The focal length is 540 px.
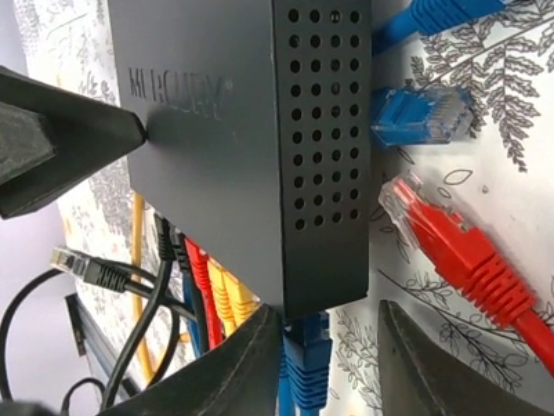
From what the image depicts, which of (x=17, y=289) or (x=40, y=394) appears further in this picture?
(x=40, y=394)

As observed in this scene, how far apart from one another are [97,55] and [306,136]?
0.289 meters

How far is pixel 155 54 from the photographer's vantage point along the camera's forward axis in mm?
192

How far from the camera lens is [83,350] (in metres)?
0.770

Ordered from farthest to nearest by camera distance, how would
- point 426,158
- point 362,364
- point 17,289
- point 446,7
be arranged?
point 17,289
point 362,364
point 426,158
point 446,7

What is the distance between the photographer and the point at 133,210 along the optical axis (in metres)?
0.374

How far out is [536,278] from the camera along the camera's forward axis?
0.115m

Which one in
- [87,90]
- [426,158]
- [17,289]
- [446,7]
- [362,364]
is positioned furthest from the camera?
[17,289]

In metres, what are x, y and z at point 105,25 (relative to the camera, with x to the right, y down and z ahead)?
(-0.101, -0.108, 0.342)

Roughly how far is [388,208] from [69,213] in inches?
21.32

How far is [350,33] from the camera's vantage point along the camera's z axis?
0.395 ft

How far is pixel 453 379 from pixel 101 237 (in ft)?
1.479

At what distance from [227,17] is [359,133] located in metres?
0.042

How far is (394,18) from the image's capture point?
12.9cm

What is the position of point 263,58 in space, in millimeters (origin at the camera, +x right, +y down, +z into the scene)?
(-3, -32, 119)

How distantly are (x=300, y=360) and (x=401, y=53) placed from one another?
0.086 meters

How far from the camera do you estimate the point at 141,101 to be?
0.724 ft

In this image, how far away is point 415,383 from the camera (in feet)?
0.282

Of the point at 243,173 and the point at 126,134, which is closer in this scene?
the point at 243,173

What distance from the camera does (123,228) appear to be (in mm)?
422

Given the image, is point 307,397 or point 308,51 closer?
point 308,51

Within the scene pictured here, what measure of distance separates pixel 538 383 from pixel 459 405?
2.28 inches

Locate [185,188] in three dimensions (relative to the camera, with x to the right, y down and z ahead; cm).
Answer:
(-3.0, -0.6, 18.8)
